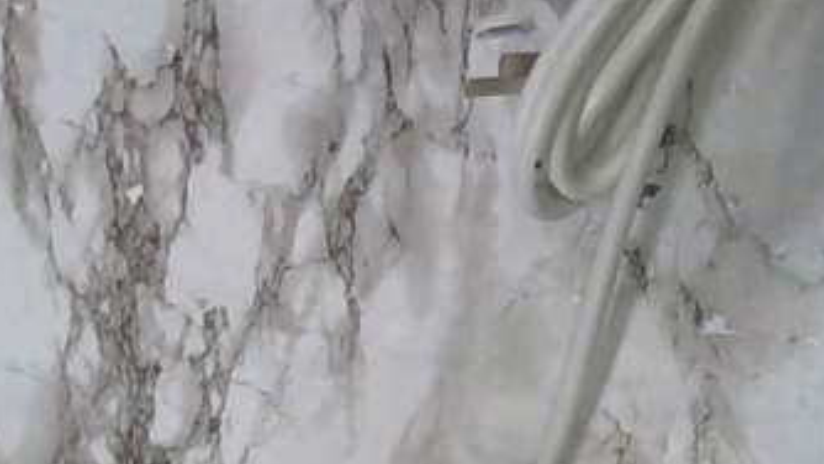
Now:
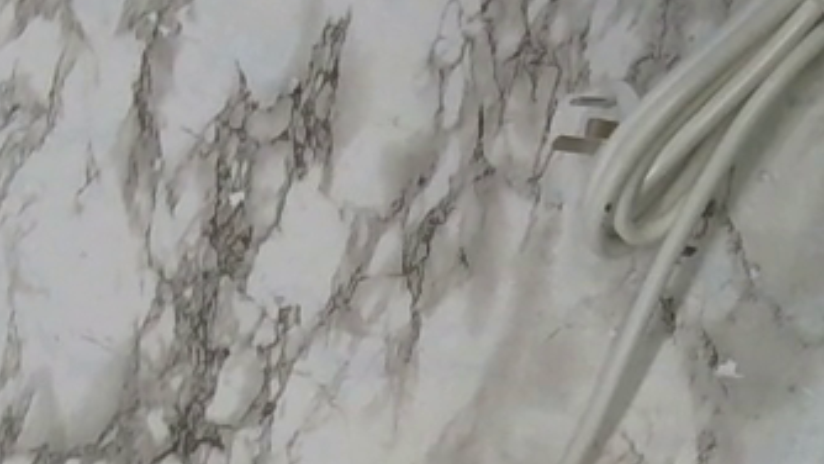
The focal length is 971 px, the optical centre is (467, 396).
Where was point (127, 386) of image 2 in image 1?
[63, 416]
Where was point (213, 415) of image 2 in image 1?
[157, 438]
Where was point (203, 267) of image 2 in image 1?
[115, 277]
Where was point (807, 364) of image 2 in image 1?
[809, 308]
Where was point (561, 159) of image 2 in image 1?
[484, 102]
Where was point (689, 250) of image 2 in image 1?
[651, 189]
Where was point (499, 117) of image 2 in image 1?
[407, 58]
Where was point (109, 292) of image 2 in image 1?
[24, 316]
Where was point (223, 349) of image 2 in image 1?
[153, 365]
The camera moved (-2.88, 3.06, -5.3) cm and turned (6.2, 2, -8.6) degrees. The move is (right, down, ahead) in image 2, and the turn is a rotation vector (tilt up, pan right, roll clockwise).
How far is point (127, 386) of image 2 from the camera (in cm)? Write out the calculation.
Same point in image 1: (63, 416)
Lens distortion: small
Corrected for the turn = (63, 416) rotated by (-6.2, -2, 8.6) degrees = (14, 458)
Parallax in x = 14 - 127 = -113 px
Pixels from centre = 14 - 467 = -453 px
Depth = (focal length * move right - pixels from centre * move ahead) / parallax = (971 * (-2.88) - (-453) * (-5.3)) / (-113) = (-2796.48 - 2400.9) / (-113) = -5197.38 / (-113) = 46.0 cm
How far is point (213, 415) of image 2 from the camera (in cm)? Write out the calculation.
Same point in image 1: (157, 438)
Lens distortion: small
Corrected for the turn = (157, 438) rotated by (-6.2, -2, 8.6) degrees = (106, 494)
Parallax in x = 106 - 213 = -107 px
Pixels from centre = 106 - 467 = -361 px
Depth = (focal length * move right - pixels from centre * move ahead) / parallax = (971 * (-2.88) - (-361) * (-5.3)) / (-107) = (-2796.48 - 1913.3) / (-107) = -4709.78 / (-107) = 44.0 cm
